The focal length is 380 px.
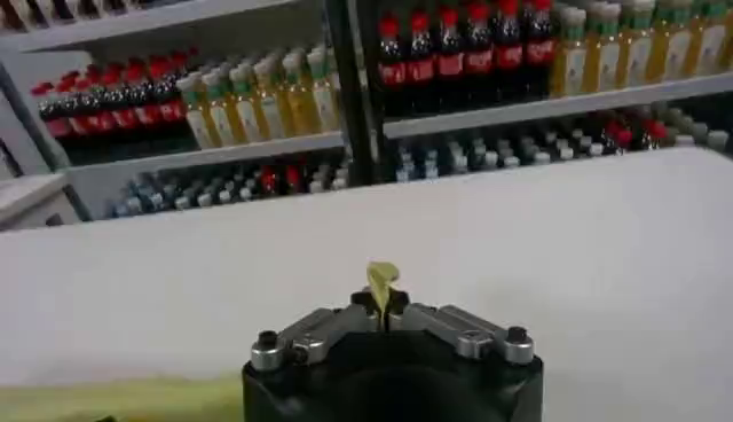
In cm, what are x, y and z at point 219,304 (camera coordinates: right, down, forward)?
(-14.9, 8.4, 37.1)

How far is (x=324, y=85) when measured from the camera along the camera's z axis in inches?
38.69

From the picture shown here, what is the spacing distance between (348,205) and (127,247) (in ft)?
0.986

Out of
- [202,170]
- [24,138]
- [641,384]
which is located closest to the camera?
[641,384]

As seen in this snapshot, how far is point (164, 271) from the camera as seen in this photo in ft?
1.438

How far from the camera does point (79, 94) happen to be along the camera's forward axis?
1.039 m

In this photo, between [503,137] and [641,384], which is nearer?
[641,384]

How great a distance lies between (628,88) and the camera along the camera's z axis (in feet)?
2.979

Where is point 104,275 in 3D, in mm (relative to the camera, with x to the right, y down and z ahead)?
(-319, 68, 449)

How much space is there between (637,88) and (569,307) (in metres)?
0.856

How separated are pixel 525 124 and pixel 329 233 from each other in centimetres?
93.8

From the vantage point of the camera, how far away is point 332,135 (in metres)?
1.008

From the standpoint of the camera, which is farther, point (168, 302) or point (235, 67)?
point (235, 67)

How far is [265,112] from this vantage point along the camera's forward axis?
1.022 metres

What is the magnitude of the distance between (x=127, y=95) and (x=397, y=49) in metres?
0.741

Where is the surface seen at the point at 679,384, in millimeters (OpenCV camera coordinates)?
(192, 103, 234)

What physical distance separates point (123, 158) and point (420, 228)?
3.431ft

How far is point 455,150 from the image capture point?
110.7 centimetres

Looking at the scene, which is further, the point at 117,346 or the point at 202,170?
the point at 202,170

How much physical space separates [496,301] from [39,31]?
1.282 meters

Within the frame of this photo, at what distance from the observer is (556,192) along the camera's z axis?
0.449 m

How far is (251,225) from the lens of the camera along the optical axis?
49.8 cm

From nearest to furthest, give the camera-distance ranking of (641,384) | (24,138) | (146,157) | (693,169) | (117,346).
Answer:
(641,384) → (117,346) → (693,169) → (146,157) → (24,138)
